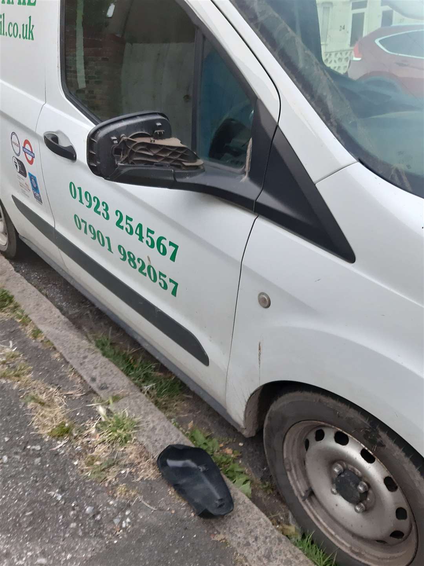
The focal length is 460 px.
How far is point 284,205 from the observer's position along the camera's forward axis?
4.37 ft

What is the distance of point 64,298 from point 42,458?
1438 mm

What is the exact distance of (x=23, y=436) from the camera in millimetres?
2084

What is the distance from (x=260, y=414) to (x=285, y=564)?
517mm

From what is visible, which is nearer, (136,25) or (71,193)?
(136,25)

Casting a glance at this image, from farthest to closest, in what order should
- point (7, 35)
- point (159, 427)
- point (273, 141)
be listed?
point (7, 35), point (159, 427), point (273, 141)

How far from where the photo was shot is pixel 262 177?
138 centimetres

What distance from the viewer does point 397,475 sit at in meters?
1.30

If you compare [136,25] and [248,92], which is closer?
[248,92]

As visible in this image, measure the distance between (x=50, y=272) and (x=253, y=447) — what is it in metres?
2.18

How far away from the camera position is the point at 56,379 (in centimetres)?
242

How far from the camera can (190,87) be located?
162cm

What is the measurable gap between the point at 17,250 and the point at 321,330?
279 cm

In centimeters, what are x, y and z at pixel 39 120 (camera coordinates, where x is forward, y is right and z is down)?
(230, -86, -81)

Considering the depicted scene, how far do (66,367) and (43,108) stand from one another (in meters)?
1.34

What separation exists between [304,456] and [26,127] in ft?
6.87

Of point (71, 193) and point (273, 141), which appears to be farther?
point (71, 193)

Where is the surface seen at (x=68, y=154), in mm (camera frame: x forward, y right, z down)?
(2100, -656, -584)

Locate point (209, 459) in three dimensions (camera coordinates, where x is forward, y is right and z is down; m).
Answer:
(1.97, -0.01, 0.76)

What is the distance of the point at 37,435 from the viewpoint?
209cm

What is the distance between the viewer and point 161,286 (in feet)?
6.15

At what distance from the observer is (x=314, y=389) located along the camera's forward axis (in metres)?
1.44

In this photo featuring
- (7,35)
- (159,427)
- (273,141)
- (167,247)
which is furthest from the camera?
(7,35)
